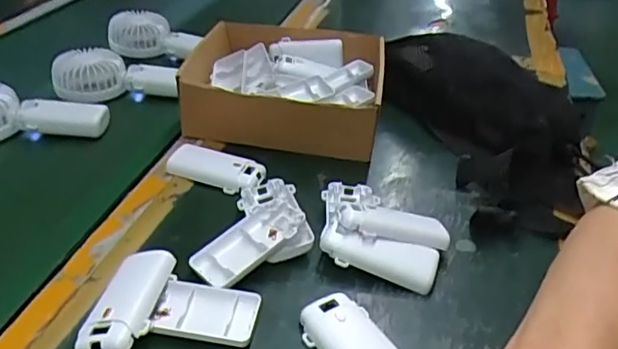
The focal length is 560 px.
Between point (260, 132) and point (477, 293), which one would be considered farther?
point (260, 132)

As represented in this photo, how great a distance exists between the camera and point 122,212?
1.657ft

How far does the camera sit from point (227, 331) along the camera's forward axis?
0.380 meters

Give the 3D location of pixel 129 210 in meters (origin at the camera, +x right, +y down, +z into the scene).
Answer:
(-0.163, 0.033, 0.508)

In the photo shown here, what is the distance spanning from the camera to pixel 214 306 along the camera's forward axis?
0.399 meters

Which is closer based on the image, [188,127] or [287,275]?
[287,275]

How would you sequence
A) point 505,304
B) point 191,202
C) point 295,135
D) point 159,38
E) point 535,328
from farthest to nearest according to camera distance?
point 159,38 → point 295,135 → point 191,202 → point 505,304 → point 535,328

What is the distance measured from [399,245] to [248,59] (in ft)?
1.067

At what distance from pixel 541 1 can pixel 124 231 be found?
3.405 ft

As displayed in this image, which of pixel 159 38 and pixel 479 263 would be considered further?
pixel 159 38

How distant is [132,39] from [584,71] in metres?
1.428

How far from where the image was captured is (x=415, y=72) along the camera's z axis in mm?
672

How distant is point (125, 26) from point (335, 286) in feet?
1.859

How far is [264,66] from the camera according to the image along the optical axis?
0.678 metres

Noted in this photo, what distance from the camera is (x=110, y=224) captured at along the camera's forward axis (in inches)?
19.40

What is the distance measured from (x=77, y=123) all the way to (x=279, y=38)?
0.279 metres

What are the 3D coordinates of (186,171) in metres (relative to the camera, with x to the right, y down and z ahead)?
(-0.122, -0.003, 0.554)

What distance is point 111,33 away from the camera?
33.29 inches

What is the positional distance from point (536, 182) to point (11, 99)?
0.567 meters

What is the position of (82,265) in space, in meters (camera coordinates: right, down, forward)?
(-0.182, 0.073, 0.447)

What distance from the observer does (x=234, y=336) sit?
37.9 cm

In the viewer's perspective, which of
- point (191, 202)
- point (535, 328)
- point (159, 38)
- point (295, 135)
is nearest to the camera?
point (535, 328)

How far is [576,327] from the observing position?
0.869 feet
